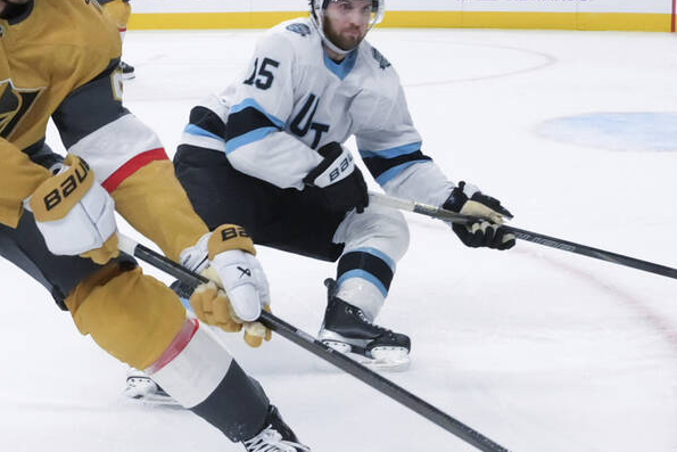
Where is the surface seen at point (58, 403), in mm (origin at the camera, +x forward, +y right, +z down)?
(2680, -536, 340)

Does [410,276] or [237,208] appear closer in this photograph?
[237,208]

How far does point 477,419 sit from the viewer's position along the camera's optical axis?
2570 millimetres

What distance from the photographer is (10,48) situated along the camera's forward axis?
2.03m

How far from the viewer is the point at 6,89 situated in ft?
6.72

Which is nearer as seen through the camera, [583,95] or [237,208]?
[237,208]

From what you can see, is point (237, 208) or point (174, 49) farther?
point (174, 49)

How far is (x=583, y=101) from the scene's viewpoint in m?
6.93

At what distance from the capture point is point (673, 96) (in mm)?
7108

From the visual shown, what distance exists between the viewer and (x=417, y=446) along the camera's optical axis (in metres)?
2.41

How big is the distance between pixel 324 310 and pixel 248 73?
0.68 metres

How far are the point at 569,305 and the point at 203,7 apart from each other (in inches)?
332

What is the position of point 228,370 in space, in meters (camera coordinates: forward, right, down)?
(2.05, -0.16, 0.21)

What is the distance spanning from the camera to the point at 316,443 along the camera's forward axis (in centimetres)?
245

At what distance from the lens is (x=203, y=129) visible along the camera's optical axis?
3.14 m

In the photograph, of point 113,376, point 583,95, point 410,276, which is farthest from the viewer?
point 583,95

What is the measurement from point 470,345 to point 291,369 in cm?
42

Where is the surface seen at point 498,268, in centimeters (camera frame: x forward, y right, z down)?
(371, 43, 11)

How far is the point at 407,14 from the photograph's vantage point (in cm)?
1125

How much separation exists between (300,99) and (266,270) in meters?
0.89

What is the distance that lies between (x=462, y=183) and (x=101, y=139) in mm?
1045

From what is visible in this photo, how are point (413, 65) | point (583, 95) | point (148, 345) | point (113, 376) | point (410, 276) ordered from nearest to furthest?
point (148, 345) → point (113, 376) → point (410, 276) → point (583, 95) → point (413, 65)

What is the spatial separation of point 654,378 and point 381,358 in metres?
0.55
